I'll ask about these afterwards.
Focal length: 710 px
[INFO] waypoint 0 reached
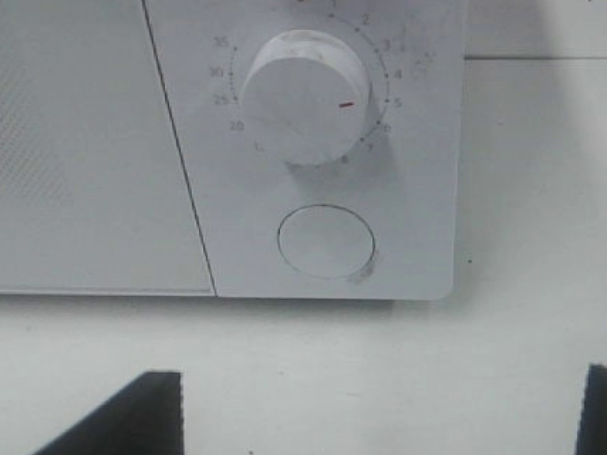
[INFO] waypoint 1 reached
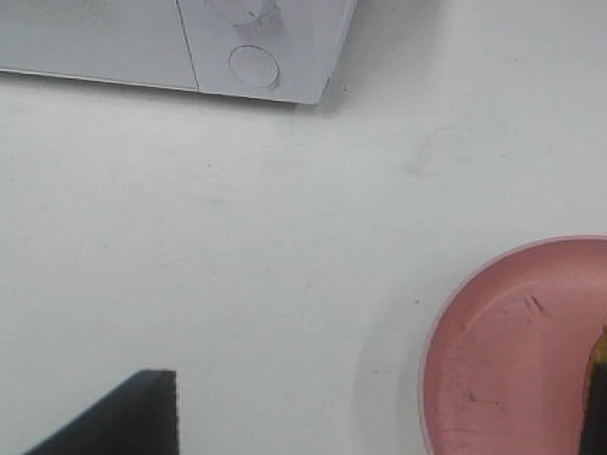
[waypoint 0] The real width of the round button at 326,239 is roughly 3.5 centimeters.
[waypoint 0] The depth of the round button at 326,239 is 25.6 centimeters.
